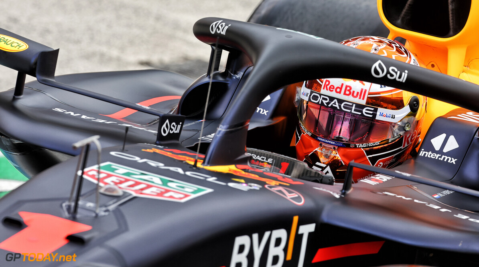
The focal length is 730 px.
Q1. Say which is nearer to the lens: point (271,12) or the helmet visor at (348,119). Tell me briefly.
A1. I'd say the helmet visor at (348,119).

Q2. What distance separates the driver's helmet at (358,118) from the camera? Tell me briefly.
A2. I'd say 1.55m.

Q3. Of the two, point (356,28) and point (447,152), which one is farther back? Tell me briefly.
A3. Farther: point (356,28)

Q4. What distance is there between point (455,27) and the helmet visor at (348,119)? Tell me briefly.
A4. They're about 0.36m apart.

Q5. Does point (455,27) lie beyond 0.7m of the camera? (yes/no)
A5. Yes.

